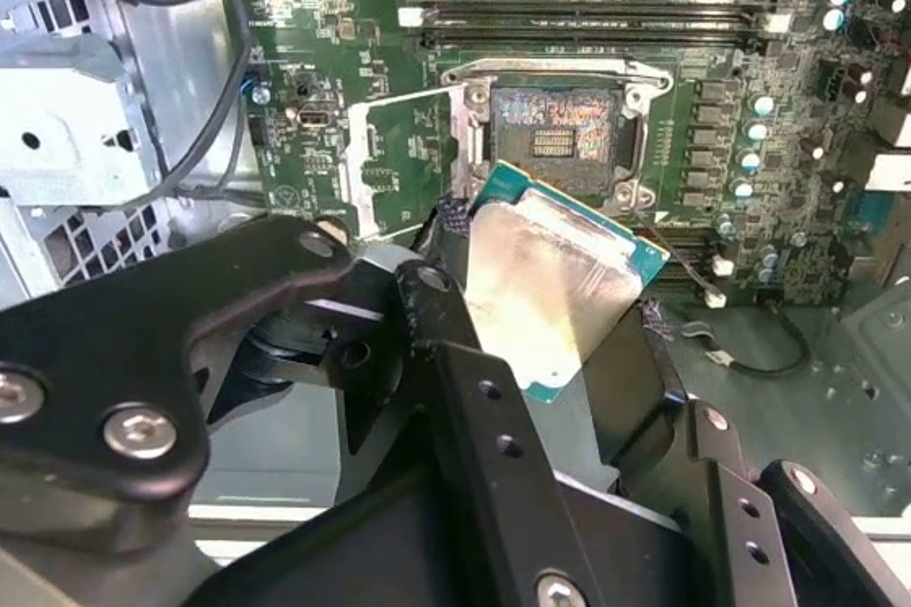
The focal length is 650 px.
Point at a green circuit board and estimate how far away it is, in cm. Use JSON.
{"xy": [622, 65], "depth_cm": 28.1}
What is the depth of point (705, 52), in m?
0.278
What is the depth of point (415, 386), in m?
0.092
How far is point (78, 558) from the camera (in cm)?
5.7
